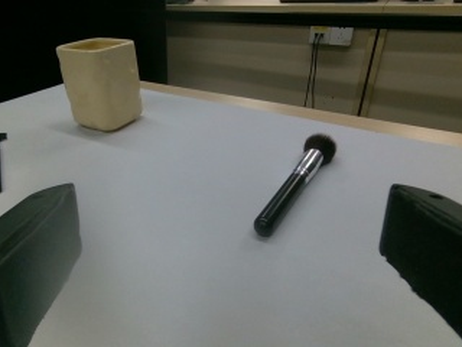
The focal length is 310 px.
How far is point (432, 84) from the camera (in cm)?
124.6
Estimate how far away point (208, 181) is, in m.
0.321
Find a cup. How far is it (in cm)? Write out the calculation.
Position in the image: (98, 68)
Edges: (67, 91), (138, 77)
Apparent size = sqrt((138 - 67)^2 + (91 - 77)^2) = 72 px
Actual size ≈ 9.6 cm
Distance from the camera = focal length * actual size / apparent size = 310 * 9.6 / 72 = 41.3 cm
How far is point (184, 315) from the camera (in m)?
0.194
